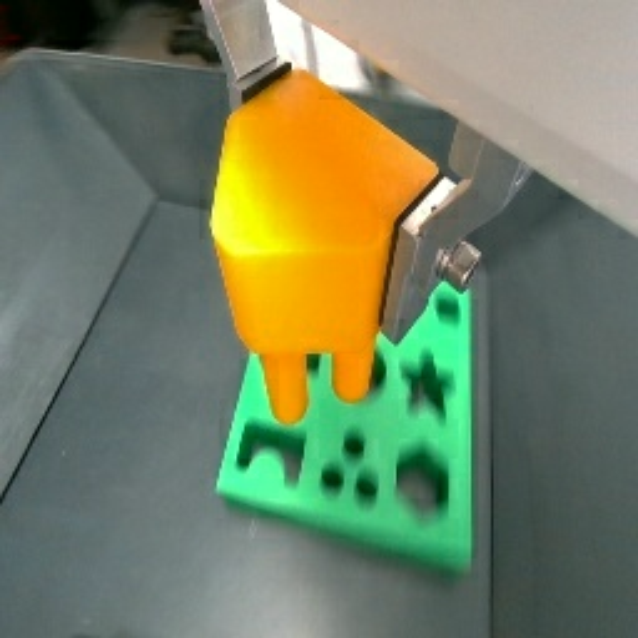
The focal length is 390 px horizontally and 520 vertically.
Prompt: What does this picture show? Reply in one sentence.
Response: Metal gripper fingers hold an orange block with two rounded prongs over a green board with variously shaped holes, inside a grey bin.

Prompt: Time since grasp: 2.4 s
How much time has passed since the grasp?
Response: 2.4 seconds

Prompt: What's the range from the camera to the board at 355,454? In cm, please. Number only.
Response: 39.5

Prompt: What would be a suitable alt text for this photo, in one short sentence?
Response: A gripper holds an orange peg piece above a green board with cut-out shapes.

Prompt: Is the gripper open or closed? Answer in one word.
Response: Closed

